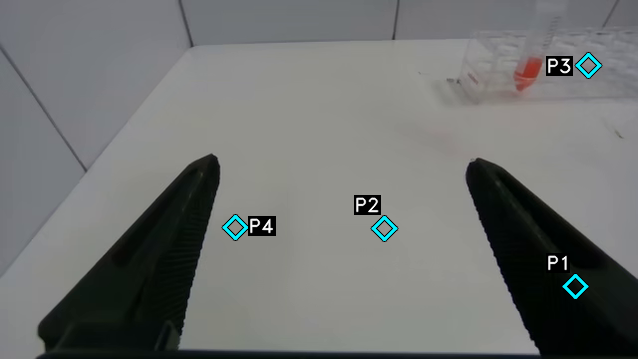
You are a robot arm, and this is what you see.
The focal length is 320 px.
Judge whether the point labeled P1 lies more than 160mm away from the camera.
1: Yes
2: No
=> 2
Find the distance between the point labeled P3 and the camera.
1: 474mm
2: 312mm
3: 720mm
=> 1
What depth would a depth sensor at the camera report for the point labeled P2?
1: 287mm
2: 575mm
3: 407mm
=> 1
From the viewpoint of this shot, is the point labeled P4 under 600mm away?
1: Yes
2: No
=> 1
